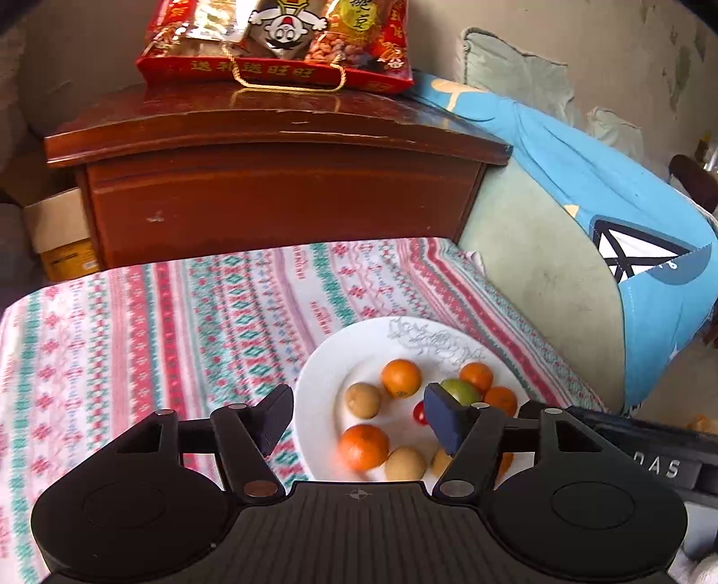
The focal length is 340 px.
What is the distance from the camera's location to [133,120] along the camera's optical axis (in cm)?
18.0

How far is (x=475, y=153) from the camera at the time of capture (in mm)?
345

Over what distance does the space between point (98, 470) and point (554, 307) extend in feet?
1.370

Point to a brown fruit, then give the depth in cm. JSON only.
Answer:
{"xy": [363, 399], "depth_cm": 22.8}

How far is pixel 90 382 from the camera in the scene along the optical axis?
0.657ft

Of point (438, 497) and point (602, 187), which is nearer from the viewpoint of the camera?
point (438, 497)

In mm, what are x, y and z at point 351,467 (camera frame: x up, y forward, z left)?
(-102, 201, 6)

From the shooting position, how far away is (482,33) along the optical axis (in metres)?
0.456

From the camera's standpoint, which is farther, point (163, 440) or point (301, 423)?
point (301, 423)

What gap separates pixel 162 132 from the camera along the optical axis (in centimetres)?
19.9

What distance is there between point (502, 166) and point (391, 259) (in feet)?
0.646

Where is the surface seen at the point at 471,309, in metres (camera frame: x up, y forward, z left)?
(0.001, 0.366, -0.125)

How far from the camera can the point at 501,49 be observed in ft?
1.593

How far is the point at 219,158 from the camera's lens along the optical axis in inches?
9.74

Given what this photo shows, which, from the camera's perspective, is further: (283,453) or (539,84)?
(539,84)

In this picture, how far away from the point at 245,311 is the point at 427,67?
0.664 metres

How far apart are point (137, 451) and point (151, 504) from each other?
0.028 m

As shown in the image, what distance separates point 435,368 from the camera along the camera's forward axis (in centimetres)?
29.2
